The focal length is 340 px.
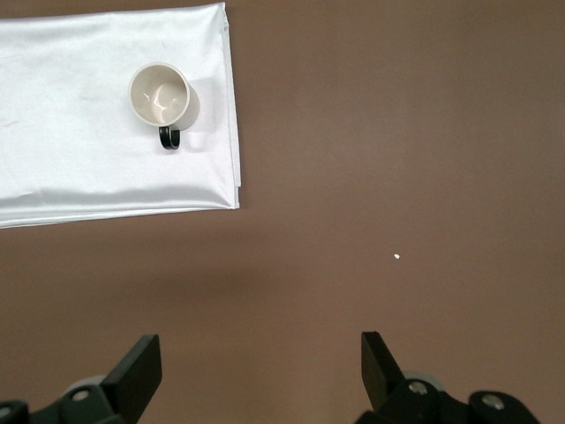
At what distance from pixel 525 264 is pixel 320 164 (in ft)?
1.399

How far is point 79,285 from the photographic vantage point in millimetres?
631

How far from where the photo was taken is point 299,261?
62.9 cm

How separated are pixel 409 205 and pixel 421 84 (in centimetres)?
21.5

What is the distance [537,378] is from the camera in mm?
653

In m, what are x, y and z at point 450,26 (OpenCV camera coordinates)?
(0.289, -0.325, 0.589)

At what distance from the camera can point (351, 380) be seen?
2.139ft

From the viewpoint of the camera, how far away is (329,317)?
0.640m

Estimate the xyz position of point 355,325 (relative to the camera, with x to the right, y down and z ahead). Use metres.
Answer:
(0.133, 0.211, 0.641)

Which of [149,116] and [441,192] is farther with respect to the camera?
[441,192]

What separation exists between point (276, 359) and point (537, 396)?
51.0 centimetres

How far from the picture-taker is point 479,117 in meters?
0.605

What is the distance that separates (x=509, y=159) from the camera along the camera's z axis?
61.2cm

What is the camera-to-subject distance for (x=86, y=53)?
0.587 meters

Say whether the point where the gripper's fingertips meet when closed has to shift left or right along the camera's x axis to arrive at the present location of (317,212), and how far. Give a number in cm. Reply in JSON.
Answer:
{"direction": "right", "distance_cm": 7.0}

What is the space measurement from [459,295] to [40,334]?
794mm

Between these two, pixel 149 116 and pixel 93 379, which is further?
pixel 93 379

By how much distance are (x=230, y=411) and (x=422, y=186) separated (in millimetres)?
559

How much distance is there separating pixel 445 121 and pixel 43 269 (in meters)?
0.781

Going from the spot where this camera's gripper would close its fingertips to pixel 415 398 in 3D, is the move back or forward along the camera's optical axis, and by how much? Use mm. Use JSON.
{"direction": "back", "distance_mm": 65}

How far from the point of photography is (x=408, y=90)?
1.968ft

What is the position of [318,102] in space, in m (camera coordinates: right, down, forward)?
(0.059, -0.195, 0.602)

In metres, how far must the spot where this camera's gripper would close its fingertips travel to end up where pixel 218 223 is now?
0.472

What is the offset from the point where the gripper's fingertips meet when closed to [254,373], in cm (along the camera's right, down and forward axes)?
(-4.6, 24.5, 48.6)
